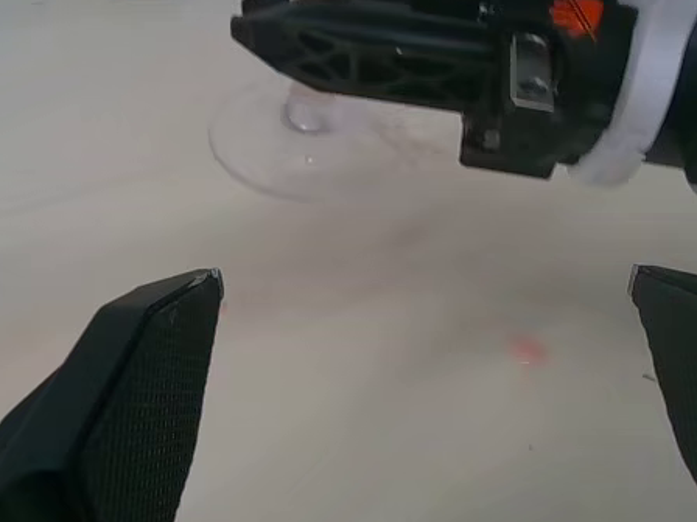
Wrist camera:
The estimated depth of the surface at (115, 465) from the camera is 7 cm.
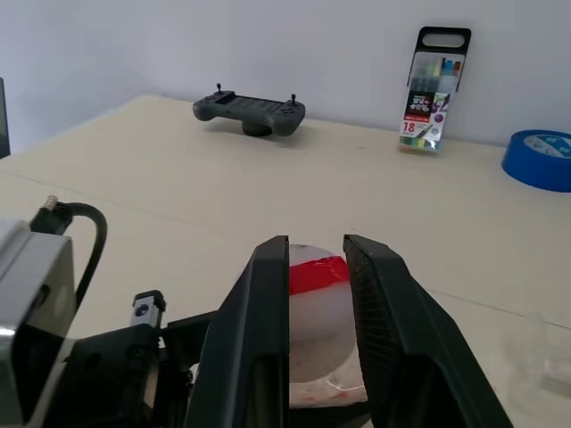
The estimated depth of the surface at (99, 193) from the camera is 51 cm.
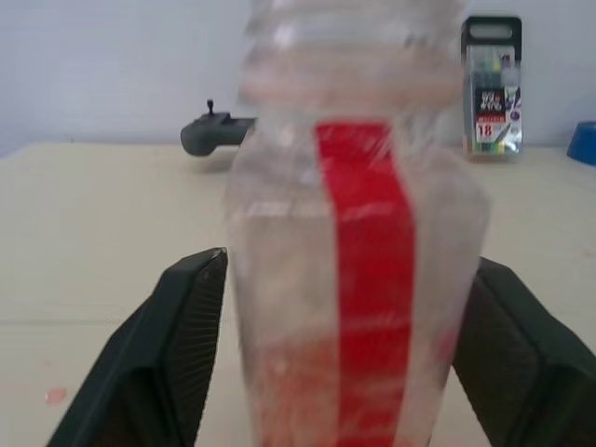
The estimated depth of the surface at (478, 130) from the camera is 49 cm.
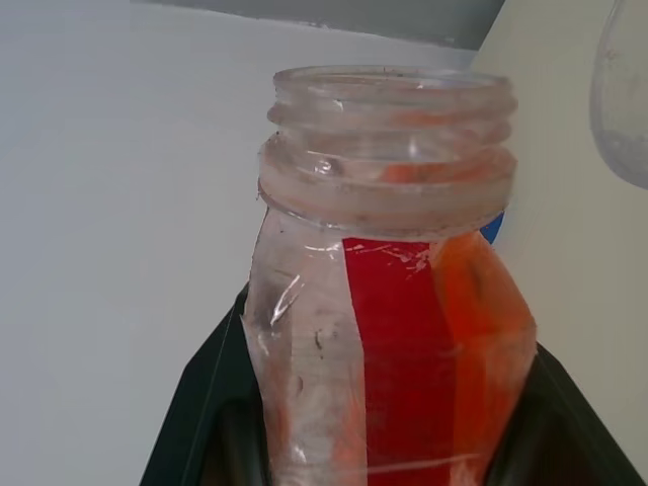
The estimated depth of the surface at (171, 302) from the camera is 52 cm.
